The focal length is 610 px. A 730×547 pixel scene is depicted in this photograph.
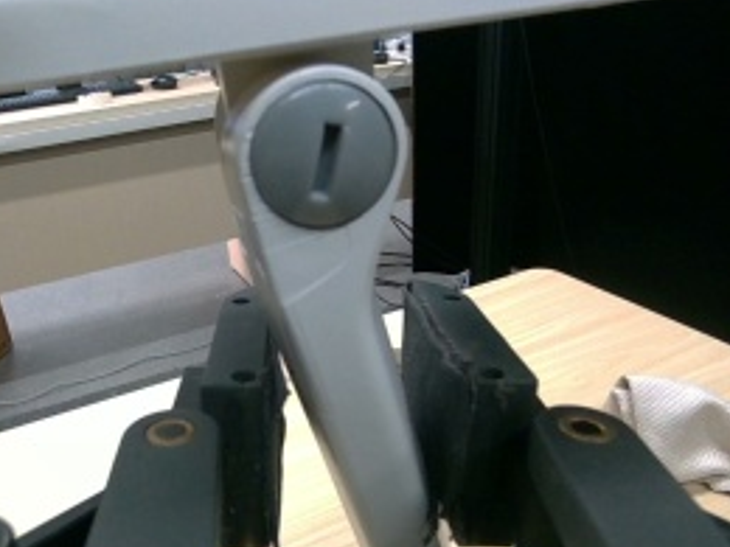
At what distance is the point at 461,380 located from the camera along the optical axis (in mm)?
80

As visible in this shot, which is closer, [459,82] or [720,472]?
[720,472]

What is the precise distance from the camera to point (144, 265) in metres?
2.435

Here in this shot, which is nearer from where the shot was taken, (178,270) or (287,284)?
(287,284)

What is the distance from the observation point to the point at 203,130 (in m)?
1.579

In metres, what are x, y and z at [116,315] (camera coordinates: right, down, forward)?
(-0.872, 0.147, 2.048)

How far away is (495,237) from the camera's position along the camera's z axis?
5.416 ft

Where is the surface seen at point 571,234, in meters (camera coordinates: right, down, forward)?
(0.490, -0.094, 1.536)

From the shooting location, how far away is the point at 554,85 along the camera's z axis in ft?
4.792

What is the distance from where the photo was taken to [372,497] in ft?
0.256

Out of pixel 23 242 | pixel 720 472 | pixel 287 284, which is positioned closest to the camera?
pixel 287 284

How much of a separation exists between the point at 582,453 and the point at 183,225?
1.680 metres

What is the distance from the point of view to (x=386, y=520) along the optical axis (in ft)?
0.262

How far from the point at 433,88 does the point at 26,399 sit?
1377 millimetres

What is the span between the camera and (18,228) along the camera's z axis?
143.2 centimetres

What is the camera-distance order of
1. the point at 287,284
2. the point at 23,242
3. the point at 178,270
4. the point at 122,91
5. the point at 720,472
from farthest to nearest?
the point at 178,270 → the point at 122,91 → the point at 23,242 → the point at 720,472 → the point at 287,284

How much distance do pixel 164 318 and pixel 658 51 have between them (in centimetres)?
156.7

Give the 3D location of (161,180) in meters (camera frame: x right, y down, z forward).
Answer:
(-0.542, -0.247, 1.577)

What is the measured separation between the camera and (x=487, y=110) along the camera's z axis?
60.51 inches

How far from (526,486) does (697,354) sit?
534 mm

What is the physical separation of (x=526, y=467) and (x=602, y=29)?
4.702 ft

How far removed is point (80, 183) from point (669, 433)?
1.442m
